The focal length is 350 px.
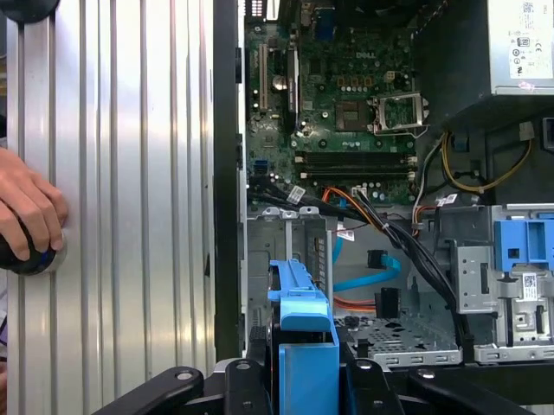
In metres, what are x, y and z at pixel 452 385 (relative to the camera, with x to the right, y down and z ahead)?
(0.054, 0.053, 0.103)

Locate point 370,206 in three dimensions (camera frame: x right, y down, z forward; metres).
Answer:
(0.112, -0.006, 0.405)

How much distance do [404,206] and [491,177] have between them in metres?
0.128

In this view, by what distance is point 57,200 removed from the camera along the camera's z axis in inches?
16.81

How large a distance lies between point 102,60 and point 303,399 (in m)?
0.499

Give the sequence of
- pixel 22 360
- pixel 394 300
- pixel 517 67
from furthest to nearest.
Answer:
pixel 22 360, pixel 517 67, pixel 394 300

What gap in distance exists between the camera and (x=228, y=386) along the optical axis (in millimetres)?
101

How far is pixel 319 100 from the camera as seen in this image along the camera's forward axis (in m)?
0.453

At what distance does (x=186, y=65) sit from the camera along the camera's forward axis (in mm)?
465

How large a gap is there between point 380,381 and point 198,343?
391 millimetres

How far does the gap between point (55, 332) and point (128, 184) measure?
0.700 feet

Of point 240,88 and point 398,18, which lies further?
point 398,18

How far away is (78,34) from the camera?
0.459 m

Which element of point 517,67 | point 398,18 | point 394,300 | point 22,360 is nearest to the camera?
point 394,300

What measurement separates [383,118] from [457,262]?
218 mm

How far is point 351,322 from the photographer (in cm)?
41.4

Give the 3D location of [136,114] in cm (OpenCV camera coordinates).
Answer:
(-18.6, -13.0, 45.8)

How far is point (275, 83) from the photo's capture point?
0.443 m

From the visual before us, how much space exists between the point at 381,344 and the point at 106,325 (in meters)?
0.341

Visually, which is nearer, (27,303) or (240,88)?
(240,88)

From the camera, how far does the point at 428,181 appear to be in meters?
0.462

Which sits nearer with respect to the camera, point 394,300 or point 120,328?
point 394,300

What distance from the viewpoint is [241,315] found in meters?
0.283
